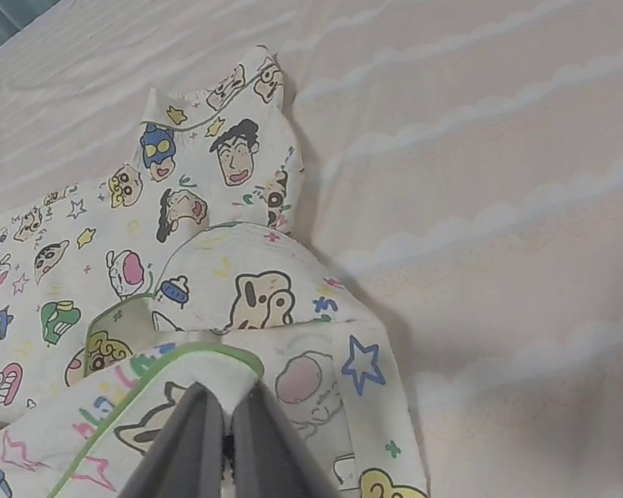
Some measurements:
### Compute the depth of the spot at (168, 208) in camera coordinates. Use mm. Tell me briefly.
288 millimetres from the camera.

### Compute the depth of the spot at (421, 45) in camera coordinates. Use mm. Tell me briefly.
289 millimetres from the camera.

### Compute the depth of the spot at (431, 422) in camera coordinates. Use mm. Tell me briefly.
184 millimetres from the camera.

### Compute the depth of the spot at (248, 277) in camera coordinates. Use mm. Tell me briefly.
214 millimetres from the camera.

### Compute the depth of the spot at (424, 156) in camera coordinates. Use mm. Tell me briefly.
246 millimetres from the camera.

